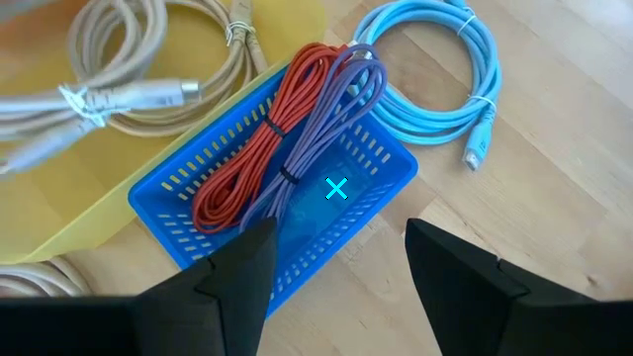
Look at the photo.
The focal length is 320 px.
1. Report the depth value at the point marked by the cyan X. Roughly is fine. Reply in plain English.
262 mm or so.
